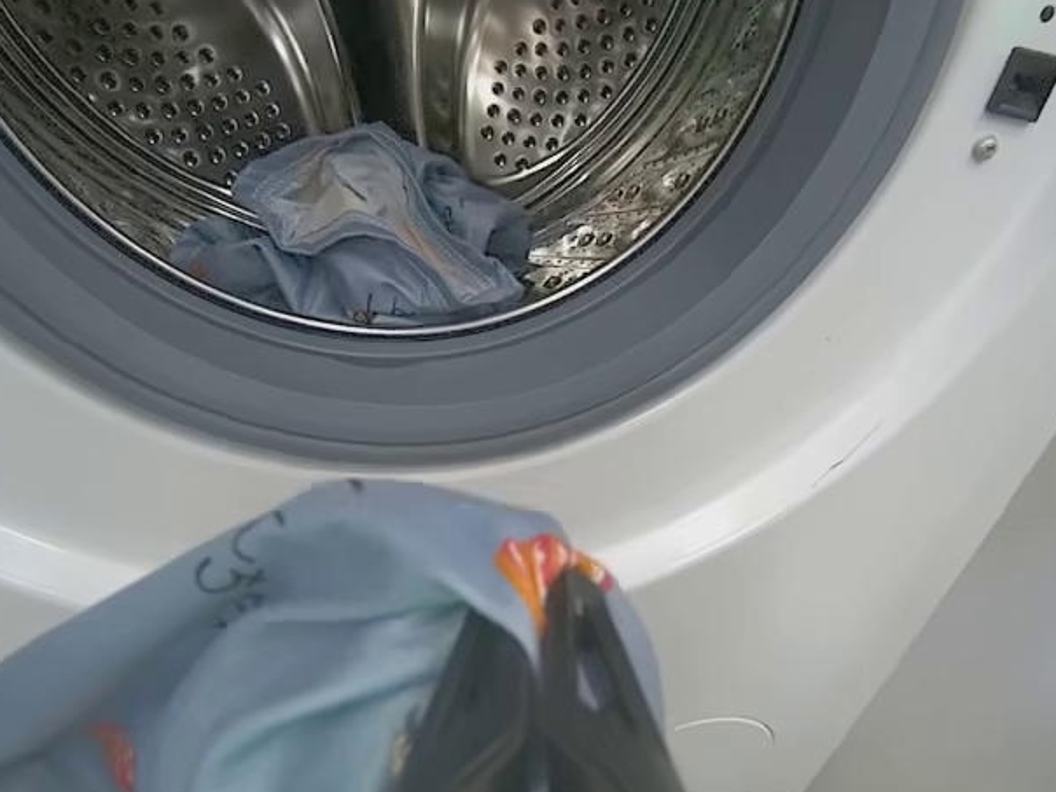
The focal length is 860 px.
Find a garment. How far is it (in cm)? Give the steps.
Position in the image: (389, 243)
Opposite edges: (242, 202), (527, 253)
Size in pixels = √((527 − 242)² + (253 − 202)²) = 290 px
Physical size ≈ 13.1 cm
Depth = focal length × physical size / size in pixels = 860 × 13.1 / 290 = 38.8 cm
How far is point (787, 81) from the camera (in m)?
0.297
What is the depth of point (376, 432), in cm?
30.0
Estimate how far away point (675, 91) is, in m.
0.536
